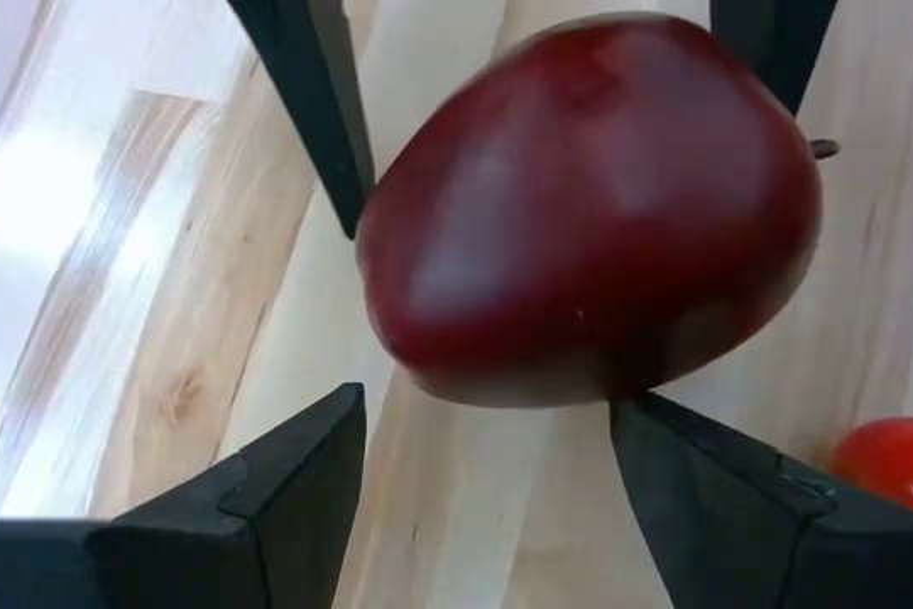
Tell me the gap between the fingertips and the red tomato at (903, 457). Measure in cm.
Approximately 8.2 cm.
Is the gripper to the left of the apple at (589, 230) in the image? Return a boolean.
true
